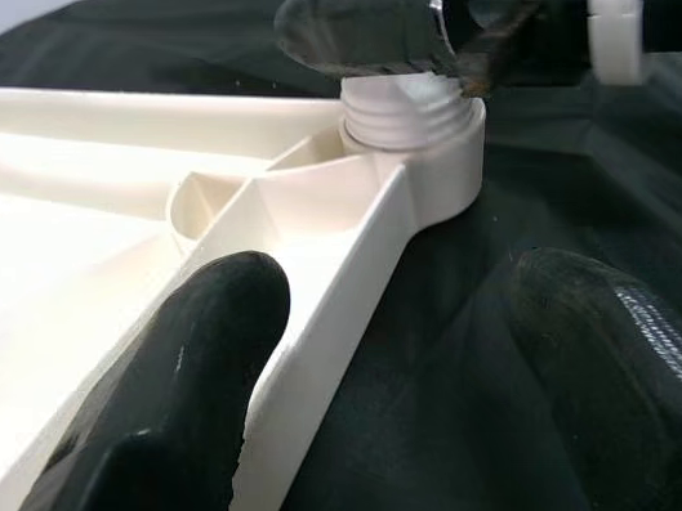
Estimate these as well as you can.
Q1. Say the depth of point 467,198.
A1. Depth: 19.6 cm.

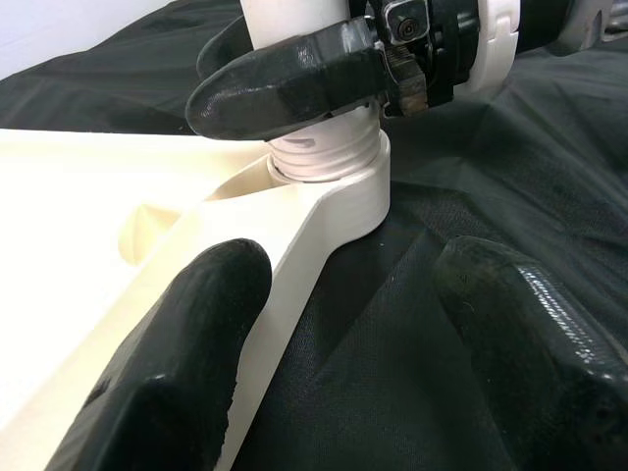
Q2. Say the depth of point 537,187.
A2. Depth: 18.9 cm.

